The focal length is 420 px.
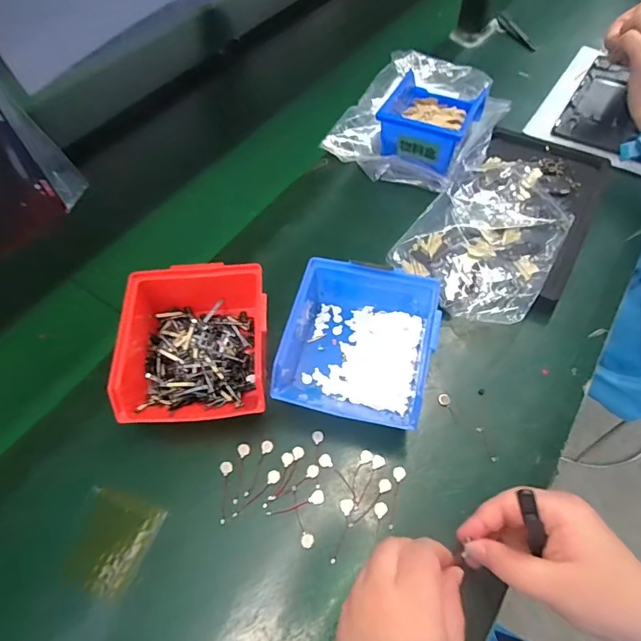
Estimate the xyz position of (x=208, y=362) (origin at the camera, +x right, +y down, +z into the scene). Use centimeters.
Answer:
(-10.2, 3.8, 38.4)

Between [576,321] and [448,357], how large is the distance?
143mm

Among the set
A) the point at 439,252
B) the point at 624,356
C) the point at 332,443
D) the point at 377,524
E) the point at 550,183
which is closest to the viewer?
the point at 377,524

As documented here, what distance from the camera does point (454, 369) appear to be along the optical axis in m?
0.396

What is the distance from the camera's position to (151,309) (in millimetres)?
411

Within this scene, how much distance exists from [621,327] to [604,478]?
494 mm

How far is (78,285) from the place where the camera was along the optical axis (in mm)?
485

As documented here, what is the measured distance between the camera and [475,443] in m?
0.365

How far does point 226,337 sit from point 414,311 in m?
0.184

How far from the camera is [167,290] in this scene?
1.311 ft

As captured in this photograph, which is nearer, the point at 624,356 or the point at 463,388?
the point at 463,388

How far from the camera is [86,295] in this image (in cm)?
47.4

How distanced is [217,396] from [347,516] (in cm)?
14.7

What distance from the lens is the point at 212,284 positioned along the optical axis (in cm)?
40.5

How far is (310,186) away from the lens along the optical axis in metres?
0.532

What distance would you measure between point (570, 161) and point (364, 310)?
343 millimetres

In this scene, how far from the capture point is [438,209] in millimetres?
468

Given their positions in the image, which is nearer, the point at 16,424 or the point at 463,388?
the point at 463,388

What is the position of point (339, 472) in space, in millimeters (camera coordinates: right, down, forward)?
(16, 125, 349)

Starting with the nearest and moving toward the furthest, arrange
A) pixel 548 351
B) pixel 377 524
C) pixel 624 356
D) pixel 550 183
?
1. pixel 377 524
2. pixel 548 351
3. pixel 550 183
4. pixel 624 356

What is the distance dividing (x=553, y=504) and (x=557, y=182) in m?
0.392

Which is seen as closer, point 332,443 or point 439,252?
point 332,443

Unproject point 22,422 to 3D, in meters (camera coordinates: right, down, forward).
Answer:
(-0.307, 0.105, 0.434)
